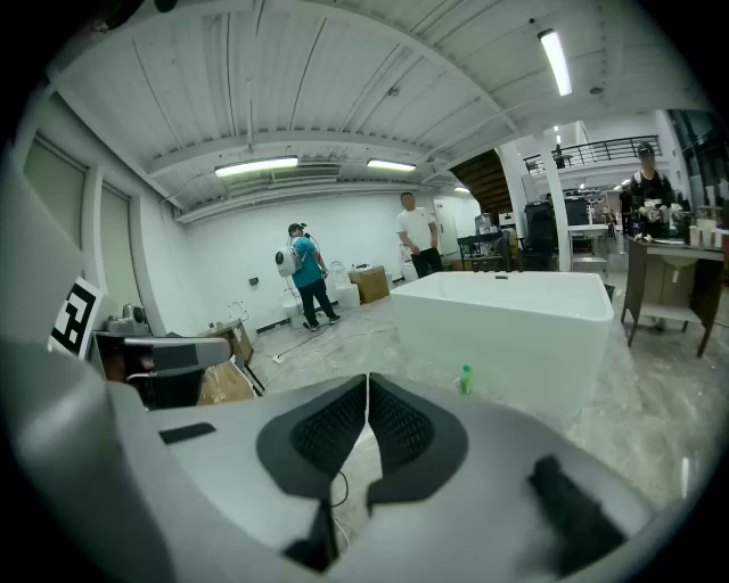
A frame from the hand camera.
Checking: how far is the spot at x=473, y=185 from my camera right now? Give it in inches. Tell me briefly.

The spot at x=473, y=185 sits 159.6 inches from the camera.

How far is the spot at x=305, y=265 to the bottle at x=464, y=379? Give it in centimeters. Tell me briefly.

The Euclidean distance from the spot at x=305, y=265 to the bottle at x=464, y=379 measures 223.9 centimeters.

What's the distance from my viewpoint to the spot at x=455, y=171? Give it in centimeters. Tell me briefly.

From the lens, the spot at x=455, y=171 is about 382.0 centimeters away.

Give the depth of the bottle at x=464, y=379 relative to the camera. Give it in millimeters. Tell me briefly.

The camera is separated from the bottle at x=464, y=379 by 834 millimeters.

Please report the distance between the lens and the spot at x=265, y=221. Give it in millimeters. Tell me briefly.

From where the picture was taken, the spot at x=265, y=221 is about 3114 millimeters away.

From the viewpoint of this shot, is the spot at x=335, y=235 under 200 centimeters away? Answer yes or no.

No.

